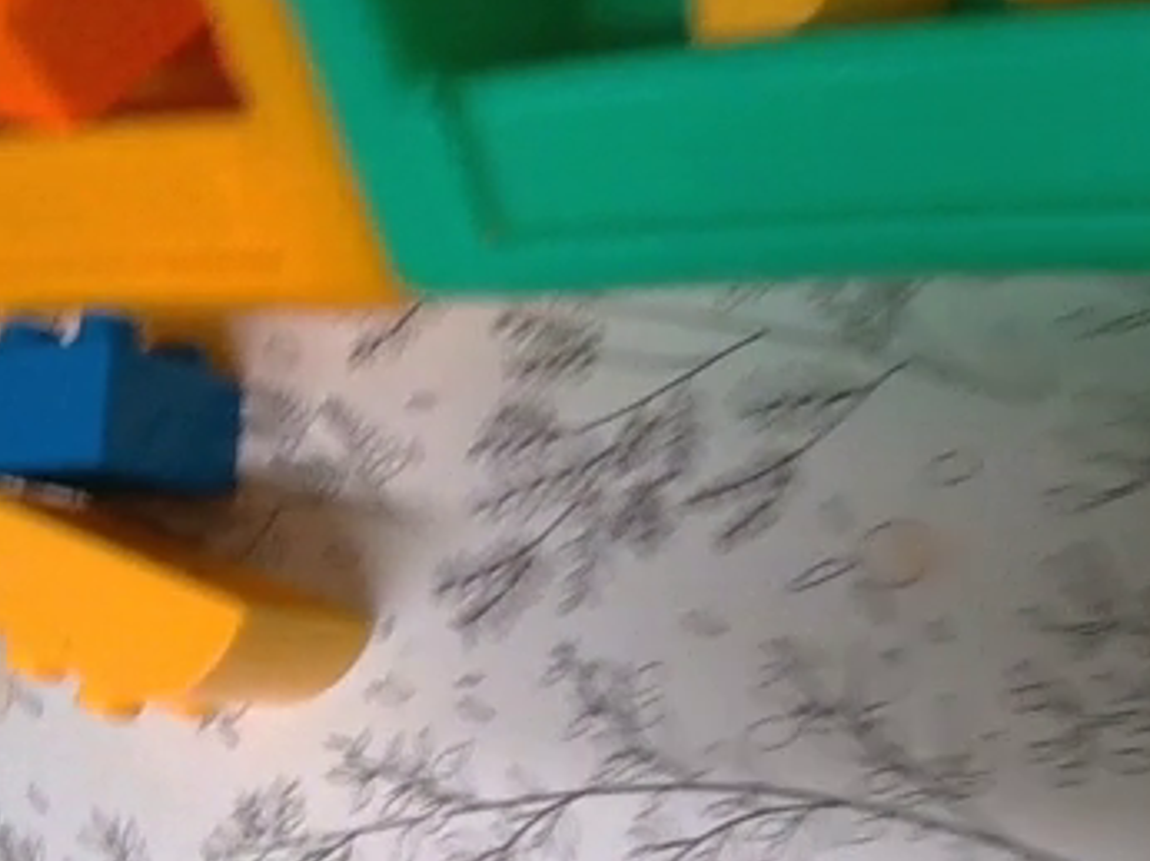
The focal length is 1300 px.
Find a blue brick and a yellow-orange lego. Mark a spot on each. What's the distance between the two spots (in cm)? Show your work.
Blue brick: pixel (104, 413), depth: about 18.9 cm
Yellow-orange lego: pixel (91, 596), depth: about 18.4 cm
Gap in the image plane: about 2.6 cm
Depth gap = 18.9 - 18.4 = 0.5 cm
Straight-line distance = sqrt(gap in the image plane^2 + depth gap^2) = sqrt(2.6^2 + 0.5^2) = 2.6 cm
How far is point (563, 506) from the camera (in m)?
0.193
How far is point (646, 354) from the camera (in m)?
0.191
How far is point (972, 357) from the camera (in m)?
0.174
